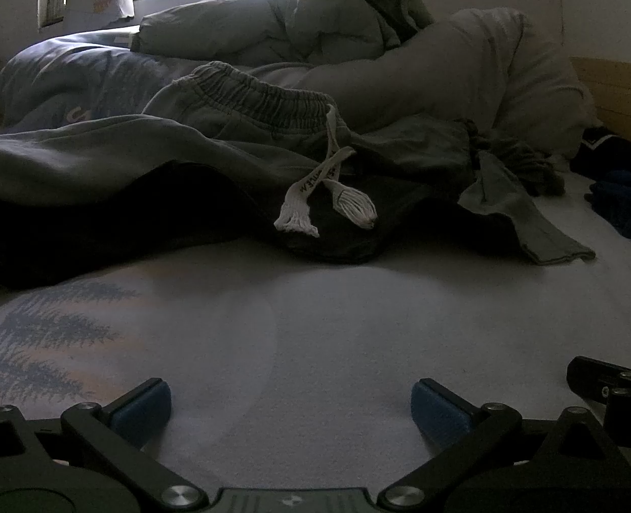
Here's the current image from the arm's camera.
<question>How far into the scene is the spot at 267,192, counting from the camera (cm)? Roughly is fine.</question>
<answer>roughly 33 cm</answer>
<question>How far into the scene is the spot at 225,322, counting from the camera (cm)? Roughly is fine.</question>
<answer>roughly 17 cm</answer>
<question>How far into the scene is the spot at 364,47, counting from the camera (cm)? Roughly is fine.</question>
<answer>roughly 65 cm</answer>
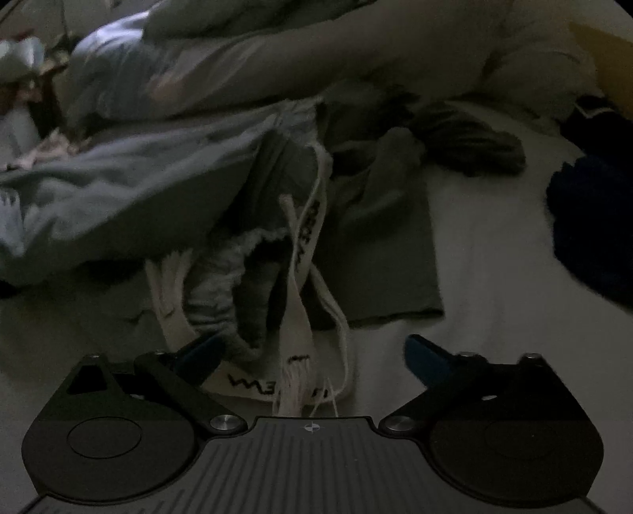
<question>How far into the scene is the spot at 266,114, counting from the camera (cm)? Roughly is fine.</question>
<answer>roughly 33 cm</answer>
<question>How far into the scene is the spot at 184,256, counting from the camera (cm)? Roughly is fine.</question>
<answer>roughly 18 cm</answer>
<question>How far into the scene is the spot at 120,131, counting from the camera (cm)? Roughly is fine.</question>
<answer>roughly 52 cm</answer>
